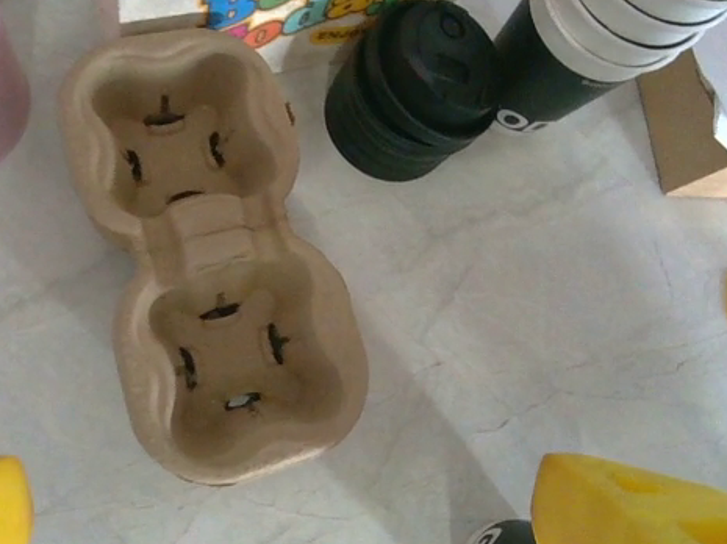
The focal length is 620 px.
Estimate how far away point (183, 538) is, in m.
0.324
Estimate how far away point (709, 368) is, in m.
0.412
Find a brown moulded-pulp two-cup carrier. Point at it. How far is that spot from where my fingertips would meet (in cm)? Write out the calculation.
Where the fingertips would meet: at (280, 489), depth ≈ 9.3 cm
Brown moulded-pulp two-cup carrier: at (241, 349), depth ≈ 31.7 cm
Forward = object depth - fingertip depth = 31.7 - 9.3 = 22.4 cm
Right of the fingertips ≈ -1.8 cm
Down from the fingertips ≈ 1.2 cm
Total distance = sqrt(forward^2 + right^2 + down^2) = sqrt(22.4^2 + (-1.8)^2 + 1.2^2) = 22.5 cm
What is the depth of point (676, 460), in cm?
39.0
